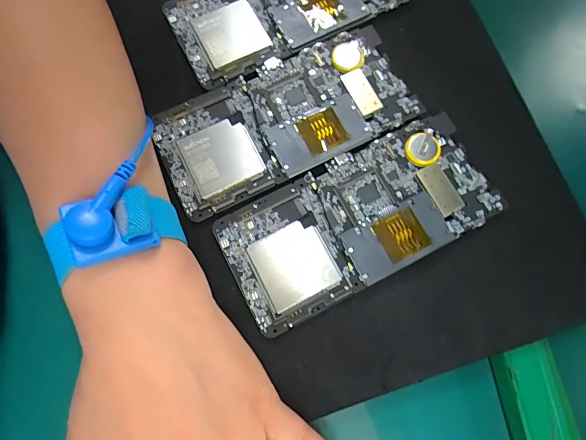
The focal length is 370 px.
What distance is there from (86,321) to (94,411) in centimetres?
4.0

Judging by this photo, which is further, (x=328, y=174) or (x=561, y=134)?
(x=561, y=134)

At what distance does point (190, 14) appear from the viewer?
24.3 cm

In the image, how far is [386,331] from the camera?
0.670 ft

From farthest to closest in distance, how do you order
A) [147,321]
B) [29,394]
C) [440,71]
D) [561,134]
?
[561,134]
[440,71]
[29,394]
[147,321]

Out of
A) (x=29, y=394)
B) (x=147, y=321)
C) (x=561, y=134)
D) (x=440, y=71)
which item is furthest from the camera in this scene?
(x=561, y=134)

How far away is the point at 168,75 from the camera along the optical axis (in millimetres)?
234

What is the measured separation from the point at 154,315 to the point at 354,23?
0.685 feet

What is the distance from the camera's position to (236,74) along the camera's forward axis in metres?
0.233

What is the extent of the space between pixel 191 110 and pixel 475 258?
0.617 ft

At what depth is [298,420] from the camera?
0.599 ft

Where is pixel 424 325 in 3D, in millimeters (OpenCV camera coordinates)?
(72, 58, 204)

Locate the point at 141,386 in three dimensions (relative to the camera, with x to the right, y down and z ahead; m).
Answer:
(-0.063, 0.069, 0.154)

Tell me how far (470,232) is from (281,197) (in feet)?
0.360

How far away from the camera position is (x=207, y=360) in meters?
0.165

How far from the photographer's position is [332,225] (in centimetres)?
21.4

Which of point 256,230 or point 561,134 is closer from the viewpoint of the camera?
point 256,230

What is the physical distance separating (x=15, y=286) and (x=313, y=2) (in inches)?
9.68

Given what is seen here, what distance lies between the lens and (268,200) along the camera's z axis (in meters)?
0.218

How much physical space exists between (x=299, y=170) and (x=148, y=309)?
0.112 meters

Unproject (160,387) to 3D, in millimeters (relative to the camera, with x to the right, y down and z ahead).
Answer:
(-55, 70, 156)

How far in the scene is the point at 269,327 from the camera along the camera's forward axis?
0.662 ft
